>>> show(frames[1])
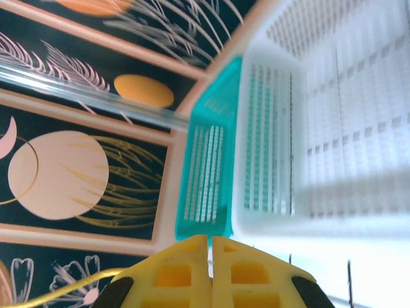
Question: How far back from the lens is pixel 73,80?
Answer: Estimated at 29.2in.

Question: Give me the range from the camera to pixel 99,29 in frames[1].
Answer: 21.2in or so.

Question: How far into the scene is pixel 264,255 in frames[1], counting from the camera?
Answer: I'd estimate 2.9in.

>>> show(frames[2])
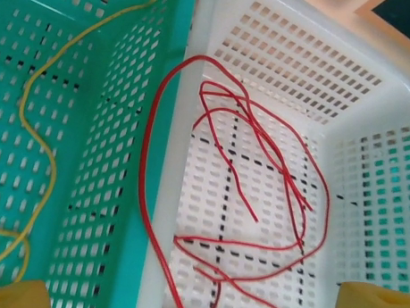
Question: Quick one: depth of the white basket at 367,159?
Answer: I'd say 15.1in.

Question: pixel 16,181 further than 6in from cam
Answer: Yes

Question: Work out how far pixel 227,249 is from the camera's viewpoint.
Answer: Somewhere near 12.3in.

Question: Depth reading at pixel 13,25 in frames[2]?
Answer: 11.0in.

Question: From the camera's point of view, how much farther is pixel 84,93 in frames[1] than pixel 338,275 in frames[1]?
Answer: About 18.2in further away.

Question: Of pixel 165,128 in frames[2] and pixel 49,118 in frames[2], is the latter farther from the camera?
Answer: Yes

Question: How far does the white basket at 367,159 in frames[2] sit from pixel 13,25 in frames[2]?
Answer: Roughly 14.2in.

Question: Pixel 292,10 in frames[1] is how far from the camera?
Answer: Approximately 14.7in.

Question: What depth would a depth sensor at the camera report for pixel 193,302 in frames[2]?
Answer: Estimated at 11.0in.

